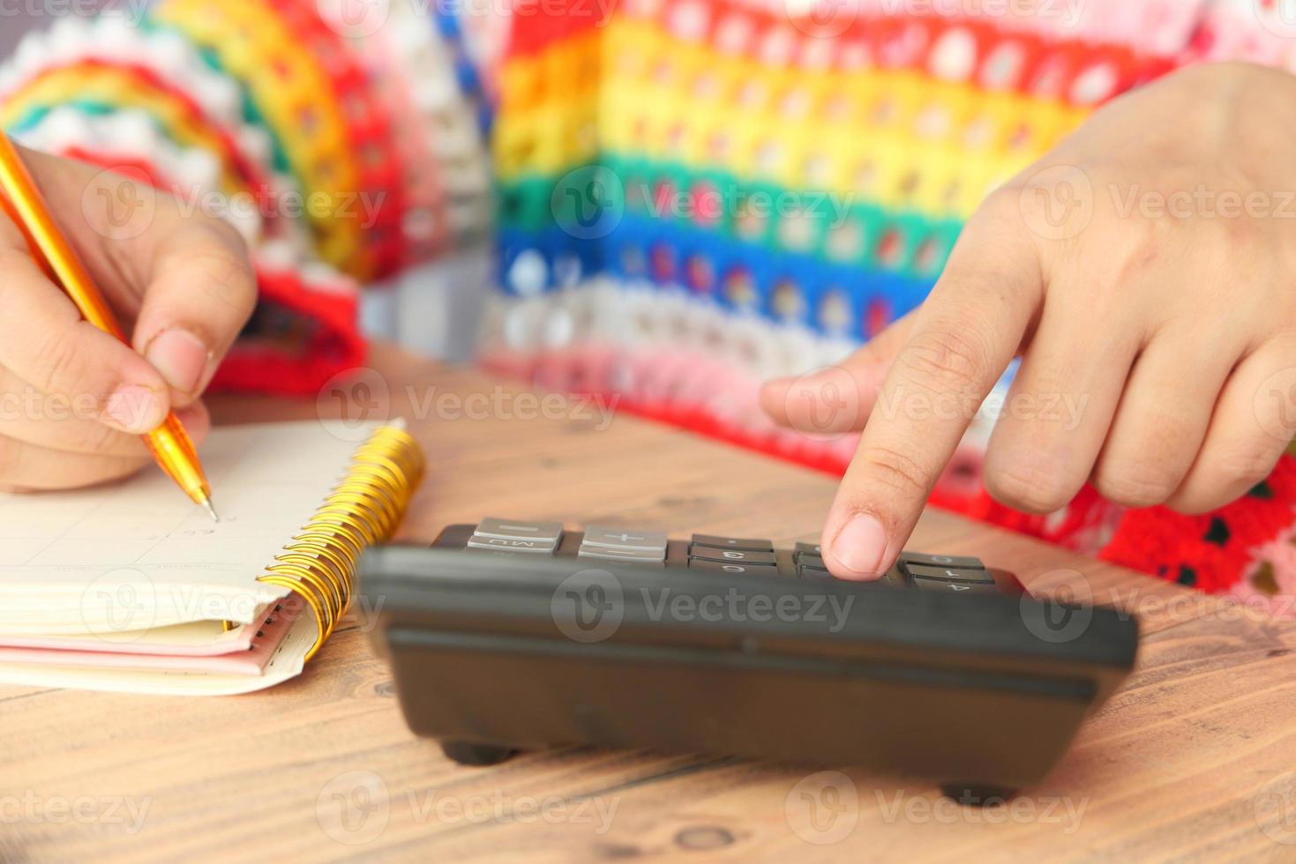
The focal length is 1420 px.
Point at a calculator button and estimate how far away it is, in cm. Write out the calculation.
Location: (520, 530)
Endpoints: (477, 527), (561, 532)
Size in the image = sqrt((561 - 477)^2 + (532 - 527)^2) = 84 px
True size ≈ 1.9 cm
Depth = focal length * true size / size in the image = 1420 * 1.9 / 84 = 32.1 cm
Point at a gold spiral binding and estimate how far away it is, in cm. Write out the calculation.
Location: (350, 527)
Endpoints: (306, 657), (408, 434)
Size in the image = sqrt((408 - 306)^2 + (657 - 434)^2) = 245 px
True size ≈ 6.2 cm
Depth = focal length * true size / size in the image = 1420 * 6.2 / 245 = 35.9 cm
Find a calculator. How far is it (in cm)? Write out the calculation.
Location: (735, 654)
Endpoints: (378, 621), (1118, 681)
Size in the image = sqrt((1118 - 378)^2 + (681 - 621)^2) = 742 px
True size ≈ 13.9 cm
Depth = focal length * true size / size in the image = 1420 * 13.9 / 742 = 26.6 cm
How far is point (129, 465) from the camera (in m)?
0.392
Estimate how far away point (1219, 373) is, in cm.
36.2
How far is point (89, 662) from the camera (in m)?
0.322
